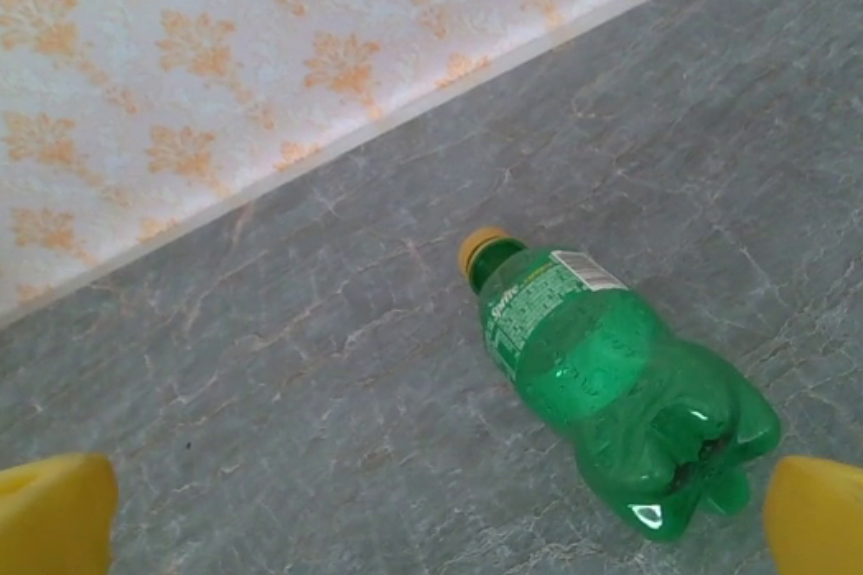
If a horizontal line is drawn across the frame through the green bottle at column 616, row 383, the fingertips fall below it.
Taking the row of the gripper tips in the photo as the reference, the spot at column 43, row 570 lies below it.
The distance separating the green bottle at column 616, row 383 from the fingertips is 126 mm.
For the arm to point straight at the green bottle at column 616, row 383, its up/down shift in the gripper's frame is 57 mm down.
